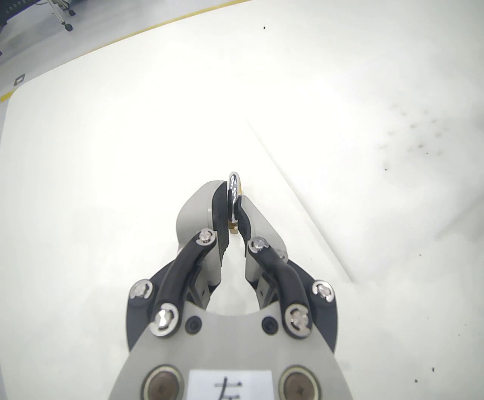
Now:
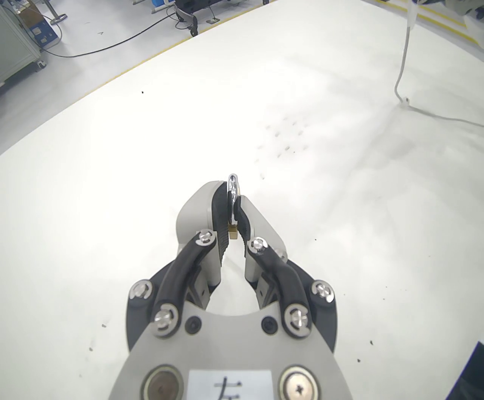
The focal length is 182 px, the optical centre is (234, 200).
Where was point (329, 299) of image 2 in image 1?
on the gripper
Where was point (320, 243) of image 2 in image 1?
[425, 261]
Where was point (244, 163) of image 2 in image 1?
[368, 145]
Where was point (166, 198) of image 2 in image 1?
[271, 152]
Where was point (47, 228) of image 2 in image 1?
[138, 141]
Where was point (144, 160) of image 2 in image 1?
[254, 102]
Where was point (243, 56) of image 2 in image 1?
[387, 25]
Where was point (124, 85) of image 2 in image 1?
[245, 14]
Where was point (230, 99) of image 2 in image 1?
[367, 67]
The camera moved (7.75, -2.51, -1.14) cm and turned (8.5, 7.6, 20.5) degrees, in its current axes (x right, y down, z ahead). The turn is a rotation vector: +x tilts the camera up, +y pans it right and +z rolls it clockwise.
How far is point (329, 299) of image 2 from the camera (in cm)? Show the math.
Same point in image 1: it moves with the camera, so can't triangulate
Estimated depth ~ 7.2 cm
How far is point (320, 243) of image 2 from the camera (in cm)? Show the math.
Same point in image 1: (425, 261)
Lens distortion: too large to triangulate
Estimated depth ~ 17.9 cm
